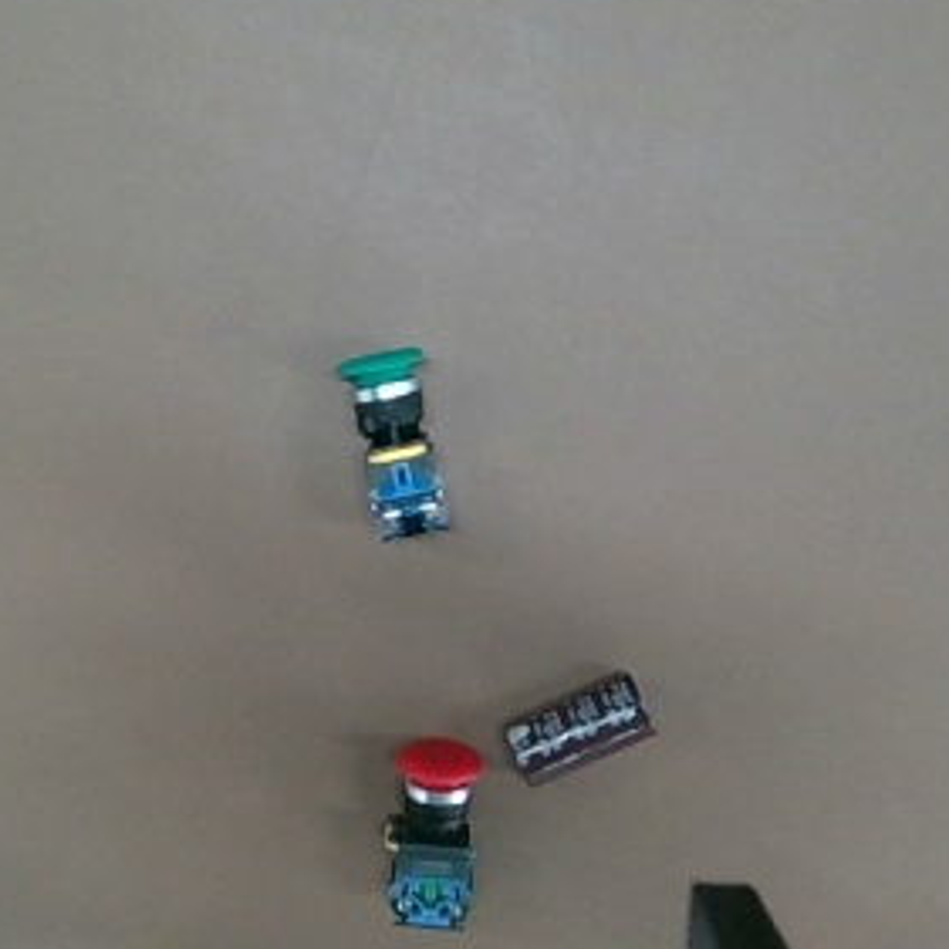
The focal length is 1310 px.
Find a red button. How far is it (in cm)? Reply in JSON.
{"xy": [437, 764], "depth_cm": 56.9}
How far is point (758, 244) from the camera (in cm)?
56.6
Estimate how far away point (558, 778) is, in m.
0.595
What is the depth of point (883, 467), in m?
0.574
